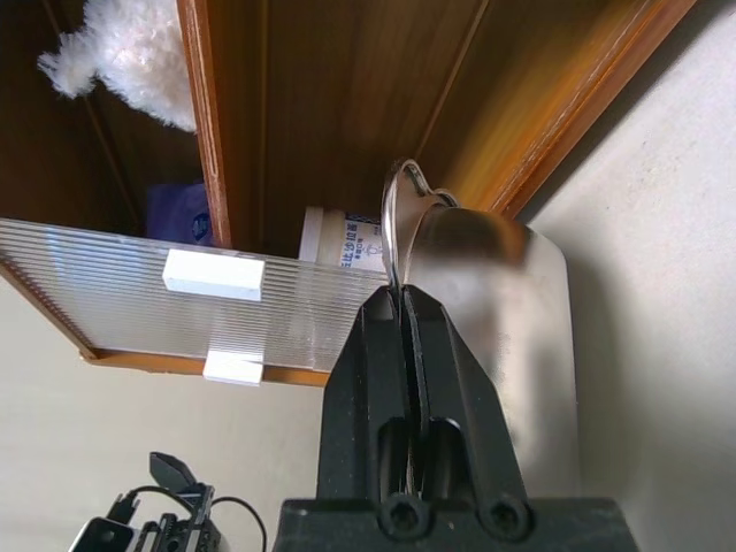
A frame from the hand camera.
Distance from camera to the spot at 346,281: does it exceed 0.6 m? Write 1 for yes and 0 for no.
0
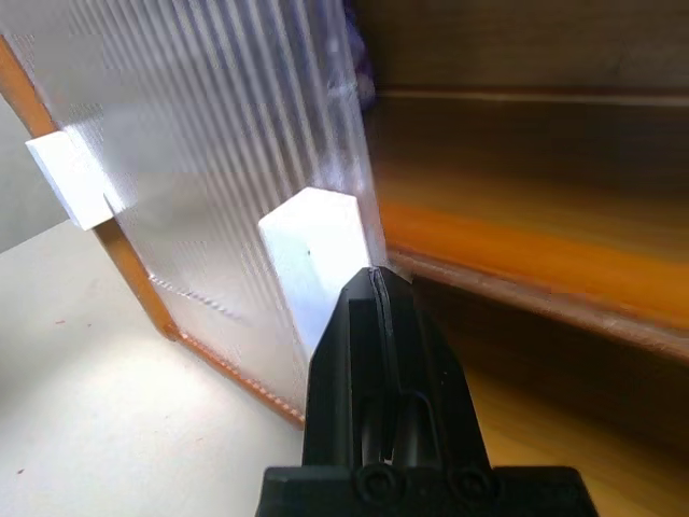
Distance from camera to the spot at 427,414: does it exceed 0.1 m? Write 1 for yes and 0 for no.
0
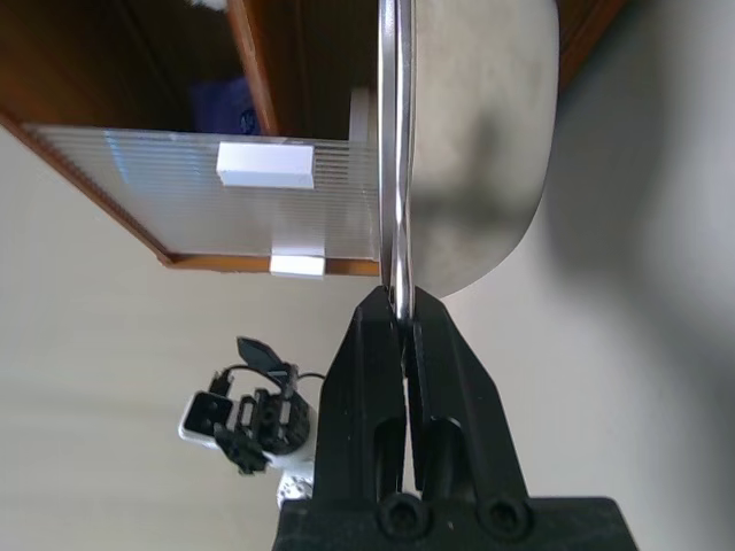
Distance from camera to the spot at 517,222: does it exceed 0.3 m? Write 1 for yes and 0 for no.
0
